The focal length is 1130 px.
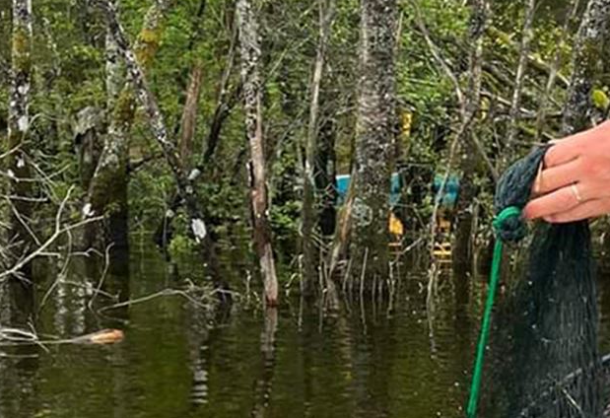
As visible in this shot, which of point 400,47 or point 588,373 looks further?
point 400,47

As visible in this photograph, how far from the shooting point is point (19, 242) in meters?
13.3

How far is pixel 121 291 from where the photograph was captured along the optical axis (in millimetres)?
15086

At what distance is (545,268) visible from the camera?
241cm

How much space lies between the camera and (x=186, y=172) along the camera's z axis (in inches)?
579

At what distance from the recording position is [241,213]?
20790mm

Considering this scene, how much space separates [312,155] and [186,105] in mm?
2709

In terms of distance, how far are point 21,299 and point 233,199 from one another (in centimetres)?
722

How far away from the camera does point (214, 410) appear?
8.82m

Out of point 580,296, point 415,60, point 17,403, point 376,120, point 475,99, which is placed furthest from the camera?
point 415,60

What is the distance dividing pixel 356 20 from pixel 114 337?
735 centimetres

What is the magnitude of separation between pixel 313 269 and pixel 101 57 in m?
6.47

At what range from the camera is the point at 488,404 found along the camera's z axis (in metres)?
2.67

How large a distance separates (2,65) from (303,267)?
29.0ft

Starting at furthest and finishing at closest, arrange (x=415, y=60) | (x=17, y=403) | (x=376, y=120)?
(x=415, y=60) → (x=376, y=120) → (x=17, y=403)

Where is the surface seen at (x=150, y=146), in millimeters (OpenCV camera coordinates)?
(-2605, -1063, 19392)

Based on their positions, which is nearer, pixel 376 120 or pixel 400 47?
pixel 376 120

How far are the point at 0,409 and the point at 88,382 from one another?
3.30 ft

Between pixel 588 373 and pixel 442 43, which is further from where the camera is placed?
pixel 442 43

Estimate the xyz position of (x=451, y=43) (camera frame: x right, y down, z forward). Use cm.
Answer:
(226, -254, 1729)

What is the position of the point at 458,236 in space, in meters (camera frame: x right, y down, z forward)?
(2.28, 0.40, 16.68)

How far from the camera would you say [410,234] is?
1954 cm

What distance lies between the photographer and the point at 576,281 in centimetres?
237
